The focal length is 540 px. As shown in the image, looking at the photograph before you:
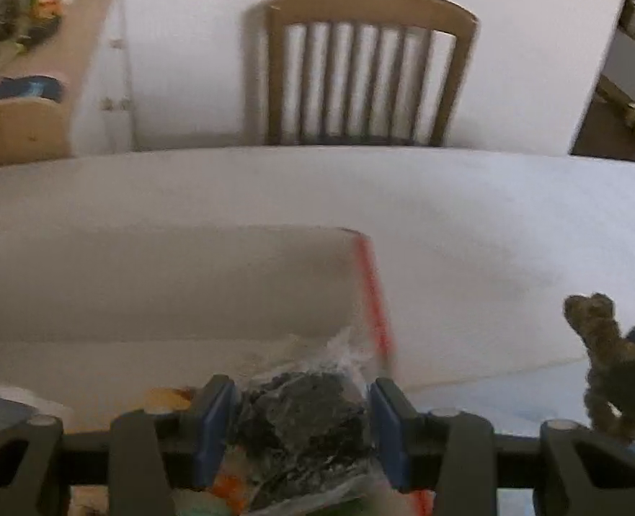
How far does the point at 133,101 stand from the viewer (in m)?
1.102

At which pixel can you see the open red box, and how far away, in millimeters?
(375,292), 293 millimeters

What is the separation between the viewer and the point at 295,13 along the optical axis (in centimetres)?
92.5

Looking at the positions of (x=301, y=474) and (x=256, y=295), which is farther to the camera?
(x=256, y=295)

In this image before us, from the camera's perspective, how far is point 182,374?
13.97 inches

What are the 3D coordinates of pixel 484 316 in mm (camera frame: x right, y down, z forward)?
(137, 47, 423)

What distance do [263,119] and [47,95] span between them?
2.256 feet

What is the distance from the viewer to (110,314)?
0.348 metres

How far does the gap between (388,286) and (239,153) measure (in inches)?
8.70

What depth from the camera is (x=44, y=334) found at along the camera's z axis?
0.352 m

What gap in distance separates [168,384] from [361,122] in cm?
93.2

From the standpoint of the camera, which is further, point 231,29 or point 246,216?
point 231,29

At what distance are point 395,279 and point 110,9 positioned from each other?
71.4 cm

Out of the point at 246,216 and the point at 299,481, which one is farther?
the point at 246,216

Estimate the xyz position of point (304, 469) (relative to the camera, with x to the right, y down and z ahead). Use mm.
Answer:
(-3, 50, 121)

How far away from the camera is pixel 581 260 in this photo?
484 millimetres

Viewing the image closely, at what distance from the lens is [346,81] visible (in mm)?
1096

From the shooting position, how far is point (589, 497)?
0.064 m
